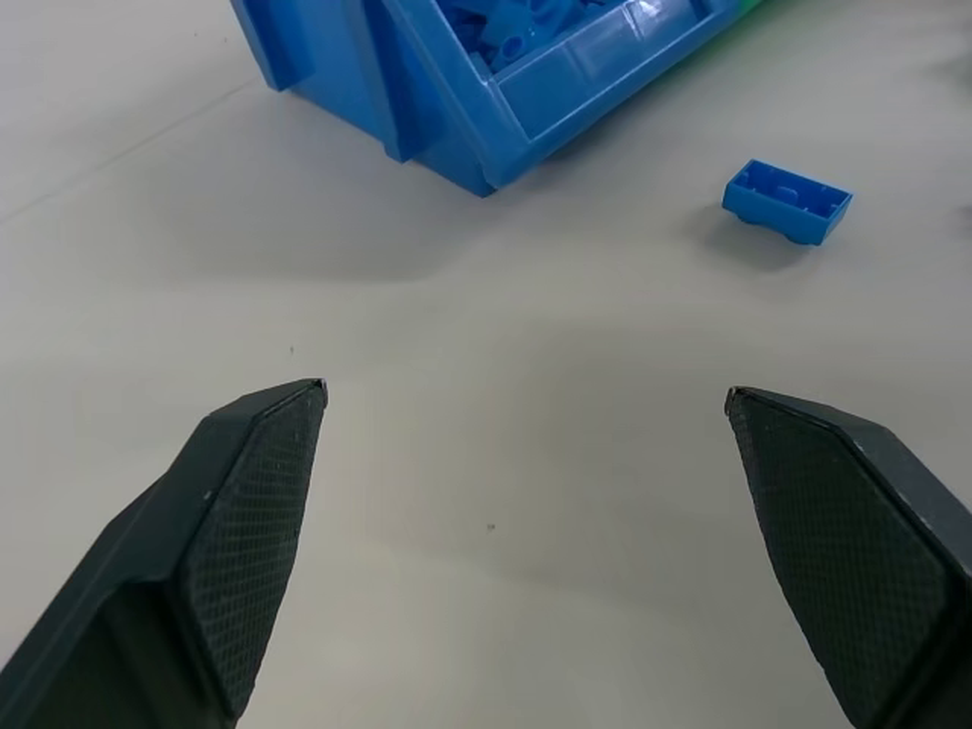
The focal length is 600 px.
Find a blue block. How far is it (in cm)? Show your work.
Position in the image: (781, 201)
Opposite edges: (729, 183), (838, 223)
Size in the image = √((838 - 729)² + (223 - 183)²) = 116 px
True size ≈ 3.2 cm
Depth = focal length × true size / size in the image = 600 × 3.2 / 116 = 16.6 cm
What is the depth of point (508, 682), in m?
0.108
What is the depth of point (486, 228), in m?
0.193
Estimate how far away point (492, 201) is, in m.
0.201
